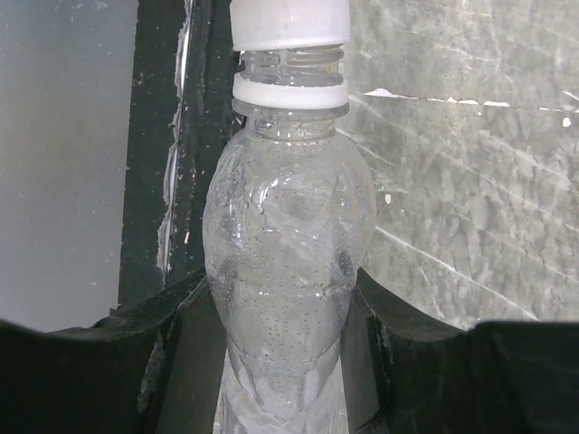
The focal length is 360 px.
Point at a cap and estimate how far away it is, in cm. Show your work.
Location: (264, 24)
Endpoints: (232, 25), (349, 25)
Size in the image = 349 - 232 = 117 px
Physical size ≈ 2.8 cm
Depth = focal length · physical size / size in the image = 360 · 2.8 / 117 = 8.6 cm
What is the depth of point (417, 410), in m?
0.054
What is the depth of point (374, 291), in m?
0.099
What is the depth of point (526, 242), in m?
0.278
